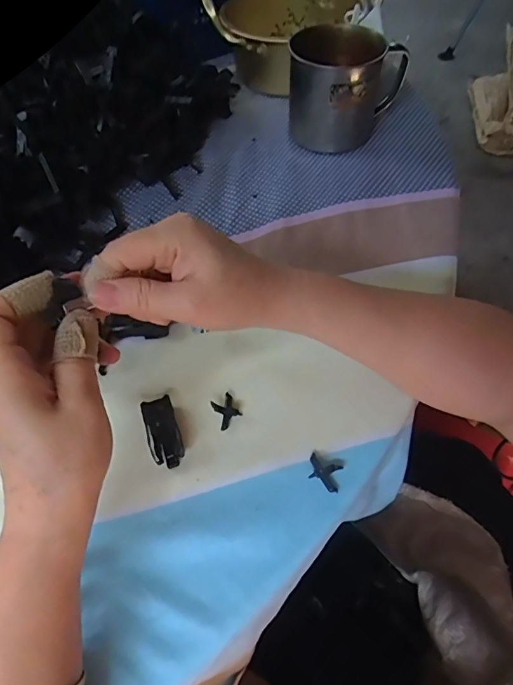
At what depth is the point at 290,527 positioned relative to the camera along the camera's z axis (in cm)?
28.0

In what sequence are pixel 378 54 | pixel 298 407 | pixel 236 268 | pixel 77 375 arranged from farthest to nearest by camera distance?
1. pixel 378 54
2. pixel 298 407
3. pixel 236 268
4. pixel 77 375

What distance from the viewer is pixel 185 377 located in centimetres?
34.2

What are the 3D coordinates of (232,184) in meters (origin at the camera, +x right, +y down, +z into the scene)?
(-0.024, -0.162, 0.477)

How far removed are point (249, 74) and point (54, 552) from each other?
572 mm

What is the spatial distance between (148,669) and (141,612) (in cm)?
2.7

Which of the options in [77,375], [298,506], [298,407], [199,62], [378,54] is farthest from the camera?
[199,62]

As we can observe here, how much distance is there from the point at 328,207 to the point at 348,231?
1.72 inches

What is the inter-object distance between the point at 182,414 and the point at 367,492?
0.504 feet

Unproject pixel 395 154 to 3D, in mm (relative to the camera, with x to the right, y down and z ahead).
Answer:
(147, -199, 493)

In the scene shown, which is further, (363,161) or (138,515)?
(363,161)

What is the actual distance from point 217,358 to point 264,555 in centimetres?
13.8

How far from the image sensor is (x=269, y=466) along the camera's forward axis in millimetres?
304

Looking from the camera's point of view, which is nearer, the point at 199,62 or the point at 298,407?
the point at 298,407

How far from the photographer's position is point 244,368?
336mm

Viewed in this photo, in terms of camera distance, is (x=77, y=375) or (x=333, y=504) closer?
(x=77, y=375)

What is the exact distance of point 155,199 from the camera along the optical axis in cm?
47.2

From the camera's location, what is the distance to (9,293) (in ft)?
0.742

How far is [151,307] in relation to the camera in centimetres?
24.5

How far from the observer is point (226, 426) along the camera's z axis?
0.320 m

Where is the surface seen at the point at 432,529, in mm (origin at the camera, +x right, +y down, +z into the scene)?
(177, 189, 470)

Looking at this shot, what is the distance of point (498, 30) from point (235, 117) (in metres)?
2.152

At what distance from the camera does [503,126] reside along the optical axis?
1.779 metres
